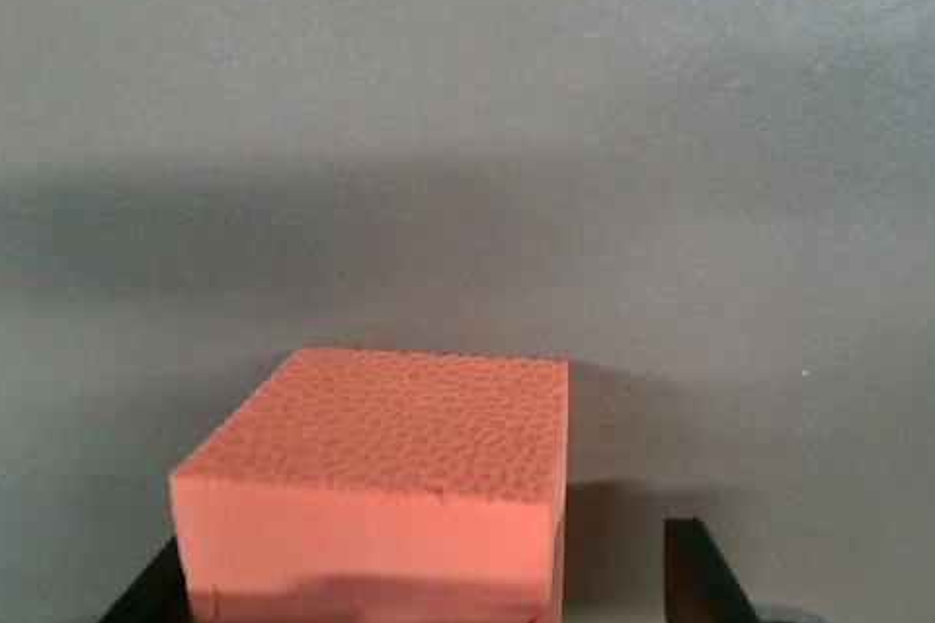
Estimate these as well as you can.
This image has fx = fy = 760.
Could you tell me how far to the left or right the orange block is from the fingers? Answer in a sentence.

Measured left/right from the fingertips, the orange block sits 0.8 centimetres to the left.

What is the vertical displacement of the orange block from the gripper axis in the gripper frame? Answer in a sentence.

Relative to where the jaws point in the wrist view, the orange block is 2.7 centimetres up.

